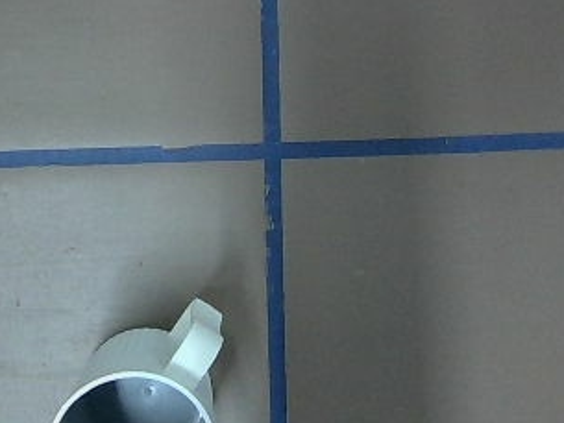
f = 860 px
Question: From the camera, how far is the spot at x=200, y=124?
Answer: 49.1 cm

Question: What is the direct line distance between the spot at x=441, y=65 and the spot at x=76, y=420?
Answer: 28.3 cm

Question: The spot at x=441, y=65 — depth?
Answer: 50.0 cm

Question: How far into the scene is the spot at x=513, y=34, counting from the camera?
Answer: 50.1 cm

Question: Compute the depth of the spot at x=365, y=272 in camera coordinates.
Answer: 51.1 cm

Question: does the spot at x=187, y=95 sit closer to the lens than the spot at x=200, y=366 does
Answer: no

Question: What's the range from the camera to the spot at x=76, y=420?
Answer: 45.6 cm

Question: Based on this photo, what's the distance between the spot at x=365, y=272 and the spot at x=187, y=95?
Answer: 14.7 cm

